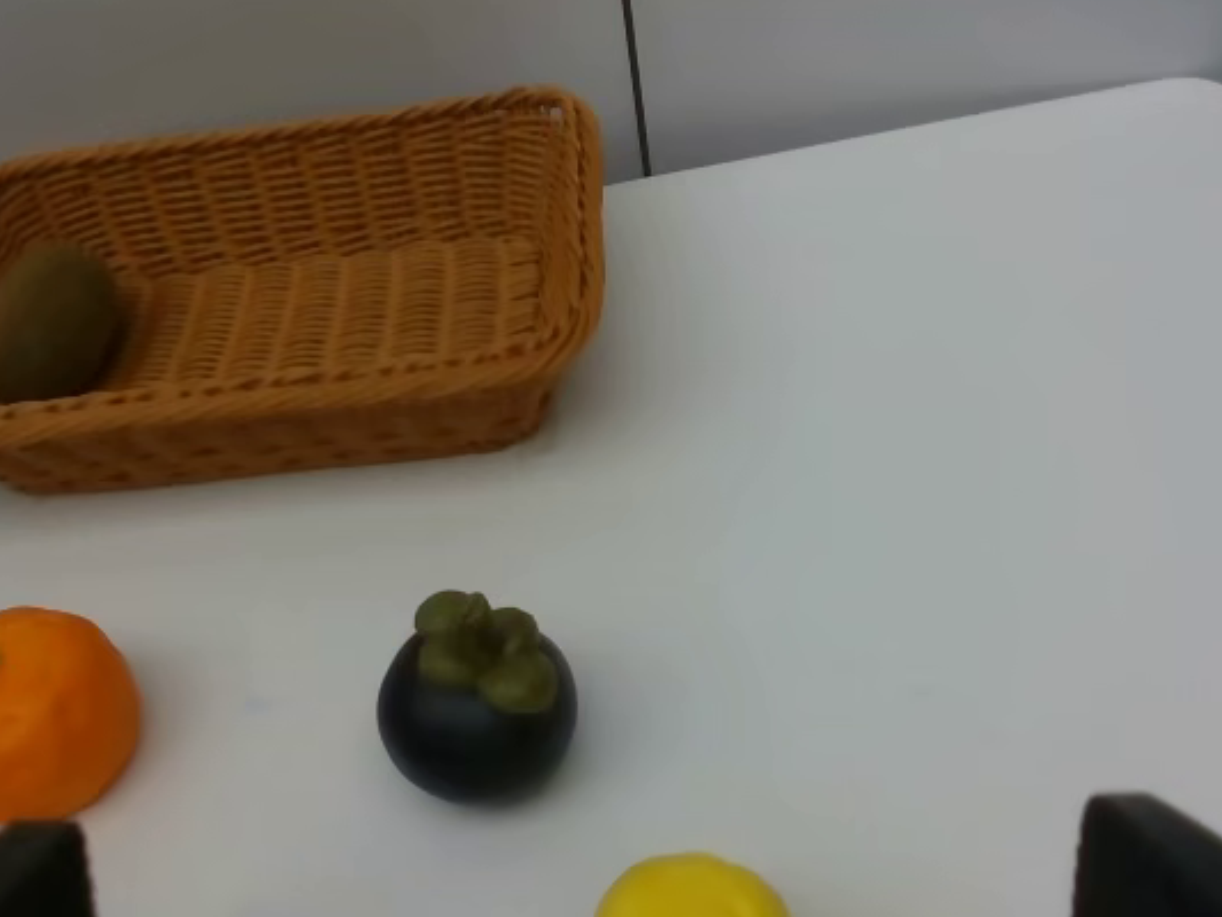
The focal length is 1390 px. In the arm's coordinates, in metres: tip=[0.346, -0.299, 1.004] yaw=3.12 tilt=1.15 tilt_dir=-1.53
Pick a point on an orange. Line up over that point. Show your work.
Orange: pixel (21, 714)
Going straight down, the gripper lands: below the picture
Offset right in the picture ≈ -0.189 m
Offset up in the picture ≈ 0.199 m
Picture right, in the arm's axes = (cos(yaw), sin(yaw)) = (cos(3.12), sin(3.12)) = (-1.000, 0.022)
Picture up, in the arm's axes = (-sin(yaw), cos(yaw)) = (-0.022, -1.000)
Move = offset right × picture right + offset up × picture up = -0.189 × (-1.000, 0.022) + 0.199 × (-0.022, -1.000) = (0.185, -0.203) m
Goal = tip + move = (0.346, -0.299) + (0.185, -0.203) = (0.531, -0.502) m
Length of the move = √(0.185² + (-0.203)²) = 0.275 m
Already lined up (within 0.02 m)? 0.275 ≥ 0.02, so no
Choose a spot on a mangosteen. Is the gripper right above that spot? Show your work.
Mangosteen: pixel (480, 707)
Going straight down, the gripper lands: below the picture
Offset right in the picture ≈ -0.044 m
Offset up in the picture ≈ 0.180 m
Picture right, in the arm's axes = (cos(yaw), sin(yaw)) = (cos(3.12), sin(3.12)) = (-1.000, 0.022)
Picture up, in the arm's axes = (-sin(yaw), cos(yaw)) = (-0.022, -1.000)
Move = offset right × picture right + offset up × picture up = -0.044 × (-1.000, 0.022) + 0.180 × (-0.022, -1.000) = (0.040, -0.181) m
Goal = tip + move = (0.346, -0.299) + (0.040, -0.181) = (0.386, -0.480) m
Length of the move = √(0.040² + (-0.181)²) = 0.185 m
Lined up (within 0.02 m)? 0.185 ≥ 0.02, so no
